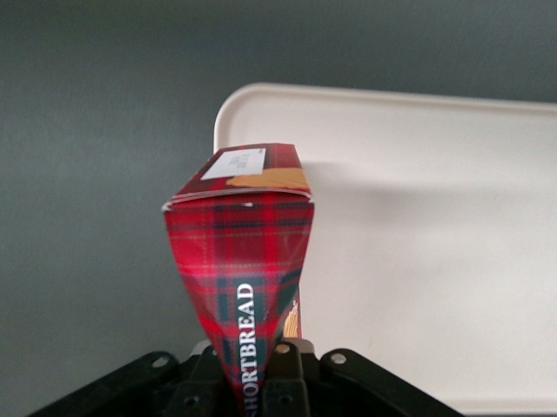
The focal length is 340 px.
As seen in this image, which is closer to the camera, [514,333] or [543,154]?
[543,154]

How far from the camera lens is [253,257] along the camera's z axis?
0.085 metres

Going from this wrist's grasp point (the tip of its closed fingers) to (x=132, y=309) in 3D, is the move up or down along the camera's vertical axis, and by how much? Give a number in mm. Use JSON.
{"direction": "down", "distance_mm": 25}

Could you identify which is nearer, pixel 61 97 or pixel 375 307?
pixel 61 97

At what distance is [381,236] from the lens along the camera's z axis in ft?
0.892

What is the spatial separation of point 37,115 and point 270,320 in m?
0.248

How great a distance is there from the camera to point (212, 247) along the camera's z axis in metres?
0.085

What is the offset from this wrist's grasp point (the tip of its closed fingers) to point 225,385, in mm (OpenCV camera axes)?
(-4, -3, -66)

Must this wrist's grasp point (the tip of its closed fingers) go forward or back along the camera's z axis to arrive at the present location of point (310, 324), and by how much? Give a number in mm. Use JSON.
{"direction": "forward", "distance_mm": 116}

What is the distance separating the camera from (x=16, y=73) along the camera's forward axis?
0.771 feet

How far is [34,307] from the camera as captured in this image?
26.3 centimetres

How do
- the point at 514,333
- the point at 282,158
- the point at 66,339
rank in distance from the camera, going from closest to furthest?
the point at 282,158
the point at 66,339
the point at 514,333

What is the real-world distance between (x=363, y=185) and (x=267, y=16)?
14.3 centimetres

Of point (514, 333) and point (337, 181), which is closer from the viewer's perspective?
point (337, 181)

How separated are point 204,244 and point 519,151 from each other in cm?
28.7

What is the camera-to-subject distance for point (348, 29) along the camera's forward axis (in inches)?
9.73

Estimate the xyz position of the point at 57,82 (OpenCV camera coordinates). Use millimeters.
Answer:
(-159, -93, 238)

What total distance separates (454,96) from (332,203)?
0.126m

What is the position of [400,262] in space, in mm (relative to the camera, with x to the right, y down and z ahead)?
(98, 41, 277)

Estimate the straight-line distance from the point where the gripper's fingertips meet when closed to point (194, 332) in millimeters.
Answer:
135

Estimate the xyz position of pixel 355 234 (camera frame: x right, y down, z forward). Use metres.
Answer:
(0.060, 0.018, 0.270)

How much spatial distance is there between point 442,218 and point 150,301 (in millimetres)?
245

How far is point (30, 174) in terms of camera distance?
0.246m

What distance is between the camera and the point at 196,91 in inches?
9.68

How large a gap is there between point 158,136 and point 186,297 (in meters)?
0.127

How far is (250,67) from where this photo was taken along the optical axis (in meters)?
0.246

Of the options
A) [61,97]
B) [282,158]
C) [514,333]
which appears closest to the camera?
[282,158]
